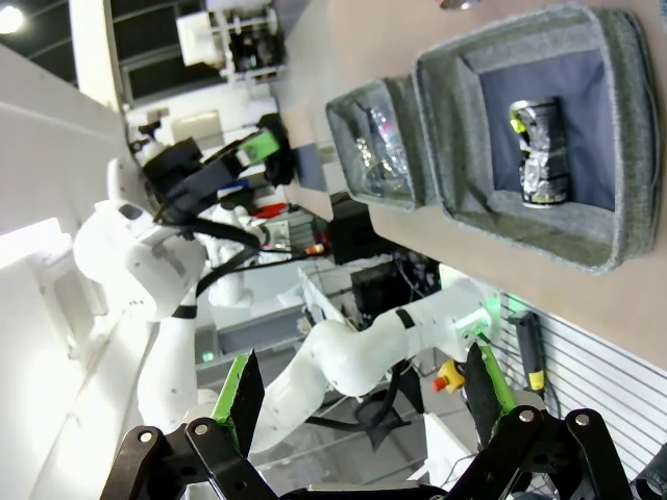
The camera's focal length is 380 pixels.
more distant: the spot at pixel (121, 96) or the spot at pixel (371, 373)	the spot at pixel (121, 96)
depth of the spot at pixel (40, 351)	1.7 m
line length the spot at pixel (121, 96) to the spot at pixel (208, 44)	1.2 m
